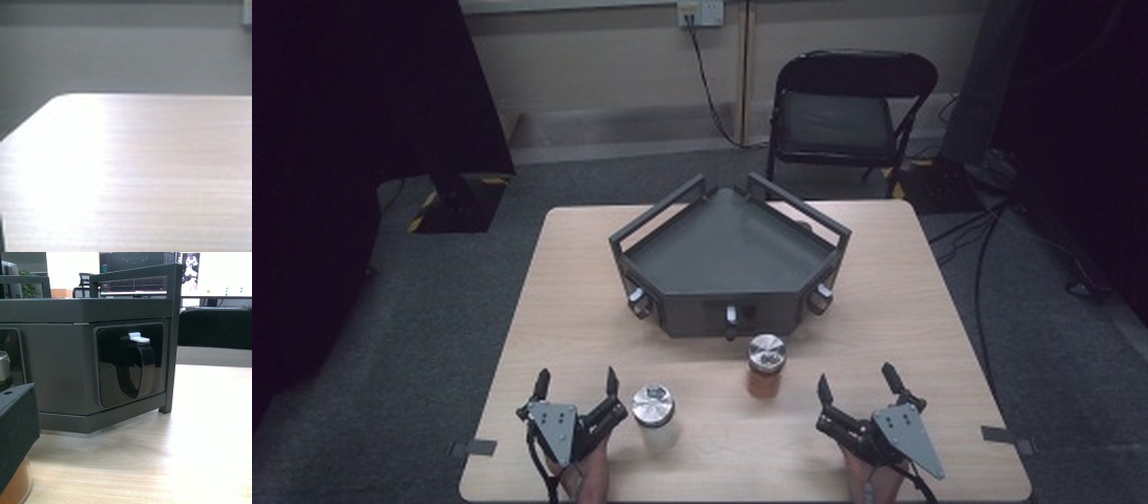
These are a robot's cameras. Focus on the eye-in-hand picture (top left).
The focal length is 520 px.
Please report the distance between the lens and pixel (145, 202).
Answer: It's about 25.1 centimetres away.
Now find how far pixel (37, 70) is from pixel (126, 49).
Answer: My estimate is 29.0 centimetres.
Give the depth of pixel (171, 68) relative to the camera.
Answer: The depth is 166.2 centimetres.
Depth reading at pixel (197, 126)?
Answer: The camera is 37.1 centimetres from pixel (197, 126).
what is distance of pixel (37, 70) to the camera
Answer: Close to 170.6 centimetres.
